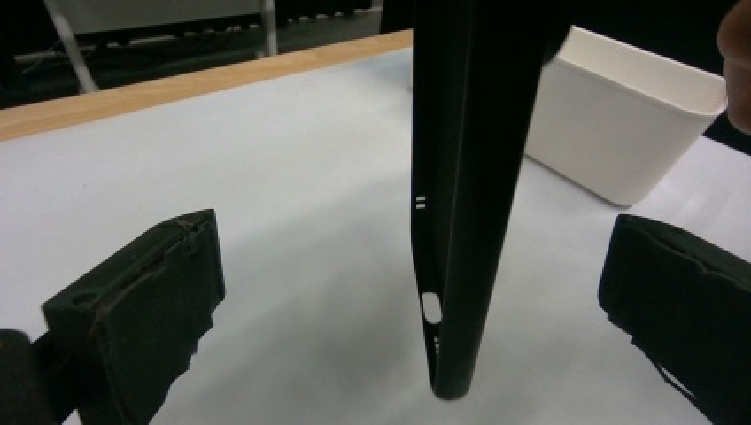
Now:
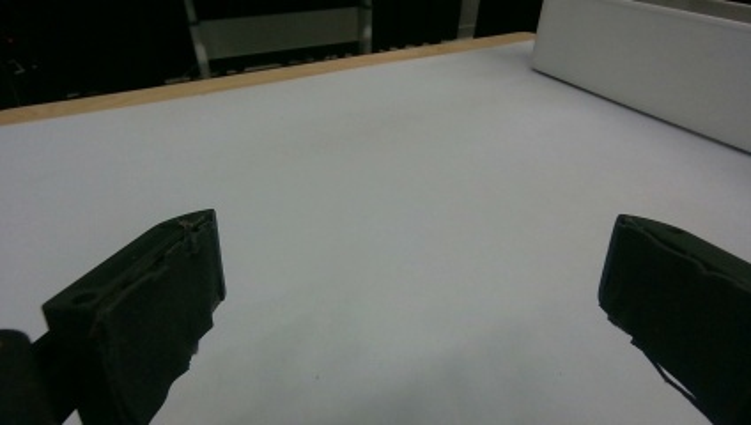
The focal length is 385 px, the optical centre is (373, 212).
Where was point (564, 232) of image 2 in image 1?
[404, 349]
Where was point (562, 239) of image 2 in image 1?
[401, 361]
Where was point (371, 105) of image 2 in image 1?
[210, 156]
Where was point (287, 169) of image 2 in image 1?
[70, 279]
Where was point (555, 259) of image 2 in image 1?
[387, 397]
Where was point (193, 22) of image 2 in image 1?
out of view
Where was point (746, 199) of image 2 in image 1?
[597, 269]
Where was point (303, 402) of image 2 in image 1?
out of view
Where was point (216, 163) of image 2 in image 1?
out of view
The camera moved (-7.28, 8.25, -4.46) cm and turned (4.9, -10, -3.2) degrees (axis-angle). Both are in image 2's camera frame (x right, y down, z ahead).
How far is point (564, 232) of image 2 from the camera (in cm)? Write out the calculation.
Same point in image 1: (404, 349)
Lens distortion: small
Without the rotation = (404, 349) rotated by (-4.9, 10, 3.2) degrees = (466, 396)
Shift in y = 396 - 232 = 164 px
Pixels from centre = 396 - 212 = 184 px
Depth = (focal length × move down - pixels from centre × move ahead) / shift = (385 × 8.25 - 184 × (-4.46)) / 164 = (3176.25 - (-820.64)) / 164 = 3996.89 / 164 = 24.4 cm
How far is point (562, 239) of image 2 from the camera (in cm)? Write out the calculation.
Same point in image 1: (401, 361)
Lens distortion: small
Without the rotation = (401, 361) rotated by (-4.9, 10, 3.2) degrees = (463, 408)
Shift in y = 408 - 239 = 169 px
Pixels from centre = 408 - 212 = 196 px
Depth = (focal length × move down - pixels from centre × move ahead) / shift = (385 × 8.25 - 196 × (-4.46)) / 169 = (3176.25 - (-874.16)) / 169 = 4050.41 / 169 = 24.0 cm
